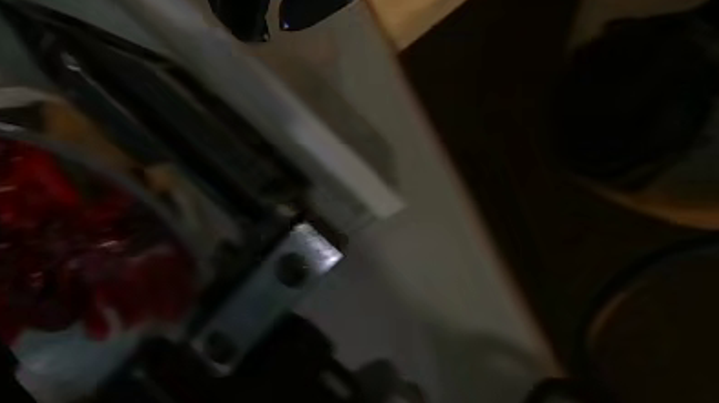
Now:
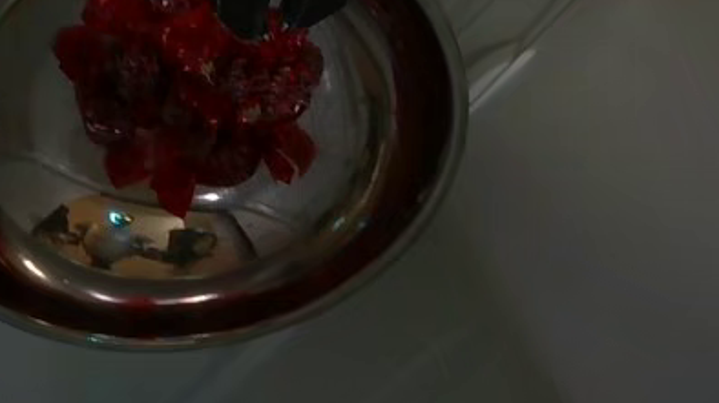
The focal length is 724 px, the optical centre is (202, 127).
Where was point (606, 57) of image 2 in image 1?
[376, 283]
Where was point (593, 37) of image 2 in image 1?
[372, 261]
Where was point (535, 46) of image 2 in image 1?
hidden
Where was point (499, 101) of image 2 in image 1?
hidden
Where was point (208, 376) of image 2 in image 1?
out of view
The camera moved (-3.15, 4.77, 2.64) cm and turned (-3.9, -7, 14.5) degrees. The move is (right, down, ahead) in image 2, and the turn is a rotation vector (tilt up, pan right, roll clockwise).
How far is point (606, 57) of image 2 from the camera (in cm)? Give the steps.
Same point in image 1: (376, 283)
Lens distortion: small
With the camera's turn undone = (376, 283) rotated by (3.9, 7, -14.5) degrees = (499, 177)
Disparity in y = 177 - 57 = 120 px
Pixels from centre = 177 - 127 = 50 px
Depth = (focal length × move down - pixels from centre × move ahead) / disparity = (724 × 4.77 - 50 × 2.64) / 120 = (3453.48 - 132) / 120 = 3321.48 / 120 = 27.7 cm
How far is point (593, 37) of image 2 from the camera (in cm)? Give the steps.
Same point in image 1: (372, 261)
Lens distortion: small
With the camera's turn undone = (372, 261) rotated by (3.9, 7, -14.5) degrees = (489, 156)
Disparity in y = 156 - 37 = 119 px
Pixels from centre = 156 - 127 = 29 px
Depth = (focal length × move down - pixels from centre × move ahead) / disparity = (724 × 4.77 - 29 × 2.64) / 119 = (3453.48 - 76.56) / 119 = 3376.92 / 119 = 28.4 cm
